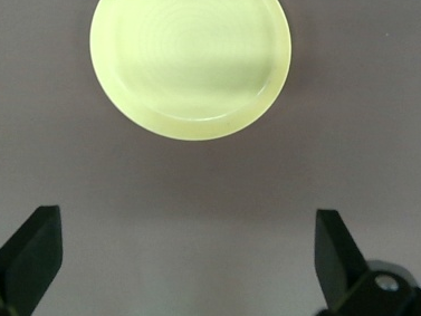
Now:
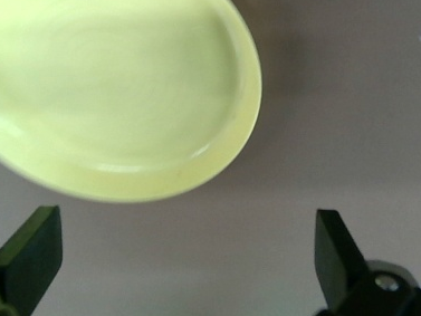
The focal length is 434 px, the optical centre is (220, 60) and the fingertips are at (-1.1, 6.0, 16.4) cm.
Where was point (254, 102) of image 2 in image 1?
[283, 72]
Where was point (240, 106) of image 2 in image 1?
[274, 74]
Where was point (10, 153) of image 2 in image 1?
[117, 100]
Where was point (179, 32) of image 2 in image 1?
[241, 20]
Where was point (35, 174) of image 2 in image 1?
[130, 116]
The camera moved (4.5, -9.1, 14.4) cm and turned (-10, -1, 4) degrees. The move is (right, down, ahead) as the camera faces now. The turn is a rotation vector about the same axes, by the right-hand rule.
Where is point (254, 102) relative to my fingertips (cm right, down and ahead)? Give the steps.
In image 1: (283, 72)
Lens distortion: small
Corrected for the turn = (283, 72) rotated by (10, 1, -4) degrees = (290, -9)
Shift in y = -9 - 102 = -111 px
Pixels from centre = -9 - 60 = -69 px
Depth = (focal length * move down - pixels from centre * move ahead) / shift = (434 * (-9.1) - (-69) * 14.4) / (-111) = (-3949.4 - (-993.6)) / (-111) = -2955.8 / (-111) = 26.6 cm
Right of the camera = (x - centre x) * depth / focal length = (254 - 220) * 26.6 / 434 = 2.1 cm
Down from the camera = (y - centre y) * depth / focal length = (102 - 60) * 26.6 / 434 = 2.6 cm
Offset = (right, down, depth) - fingertips = (2.1, 2.6, 26.6) - (-1.1, 6.0, 16.4) = (3.2, -3.4, 10.2) cm
Would the fingertips close on that exact spot? no
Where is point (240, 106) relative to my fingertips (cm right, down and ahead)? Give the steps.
In image 1: (274, 74)
Lens distortion: small
Corrected for the turn = (274, 74) rotated by (10, 1, -4) degrees = (281, -6)
Shift in y = -6 - 106 = -112 px
Pixels from centre = -6 - 60 = -66 px
Depth = (focal length * move down - pixels from centre * move ahead) / shift = (434 * (-9.1) - (-66) * 14.4) / (-112) = (-3949.4 - (-950.4)) / (-112) = -2999 / (-112) = 26.8 cm
Right of the camera = (x - centre x) * depth / focal length = (240 - 220) * 26.8 / 434 = 1.2 cm
Down from the camera = (y - centre y) * depth / focal length = (106 - 60) * 26.8 / 434 = 2.8 cm
Offset = (right, down, depth) - fingertips = (1.2, 2.8, 26.8) - (-1.1, 6.0, 16.4) = (2.3, -3.2, 10.4) cm
Would the fingertips close on that exact spot? no
